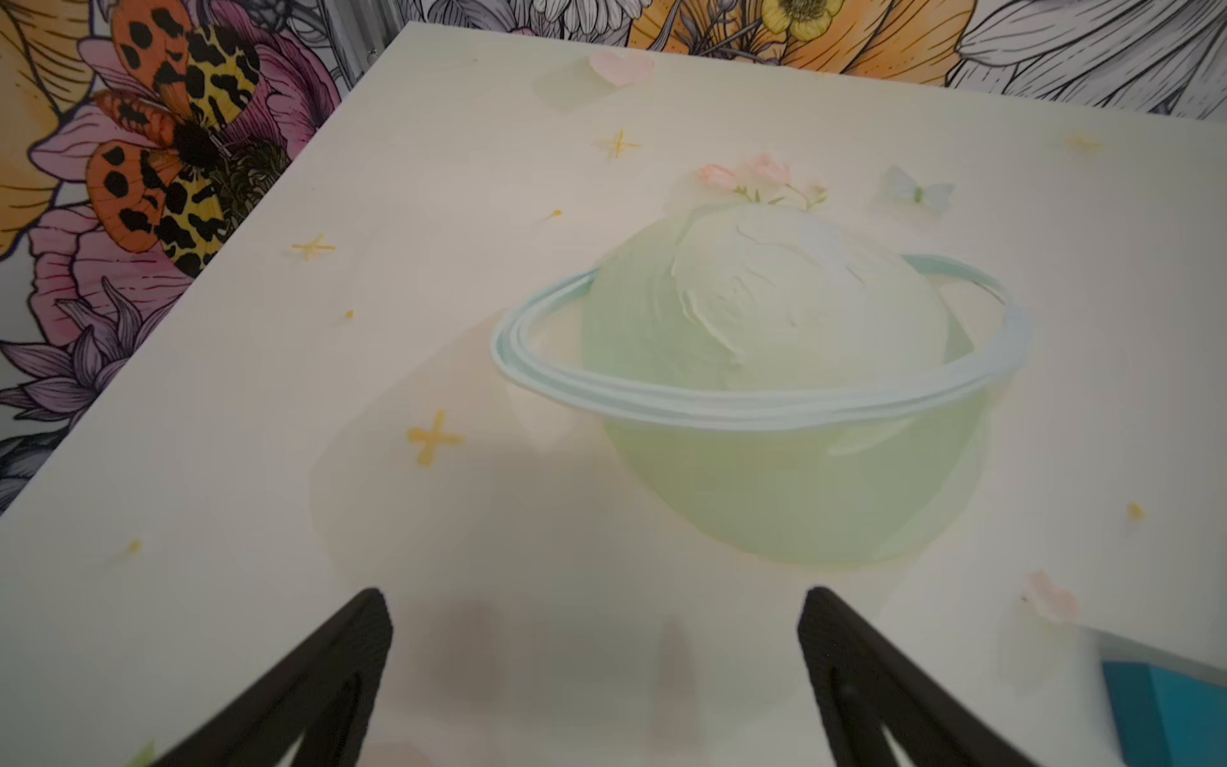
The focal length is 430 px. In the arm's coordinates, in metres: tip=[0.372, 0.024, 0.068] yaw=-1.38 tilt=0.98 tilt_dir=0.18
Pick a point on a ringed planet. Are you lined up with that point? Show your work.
Ringed planet: pixel (763, 372)
Spot straight below the gripper: (598, 621)
Gap right in the image ≈ 0.079 m
Gap up in the image ≈ 0.098 m
Image right, in the arm's axes = (cos(yaw), sin(yaw)) = (cos(-1.38), sin(-1.38)) = (0.190, -0.982)
Image up, in the arm's axes = (-sin(yaw), cos(yaw)) = (0.982, 0.190)
Move = gap right · image right + gap up · image up = 0.079 · (0.190, -0.982) + 0.098 · (0.982, 0.190) = (0.111, -0.059) m
Target = tip + move = (0.372, 0.024) + (0.111, -0.059) = (0.483, -0.035) m
Distance to move = √(0.111² + (-0.059)²) = 0.126 m
Lined up (within 0.02 m)? 0.126 ≥ 0.02, so no
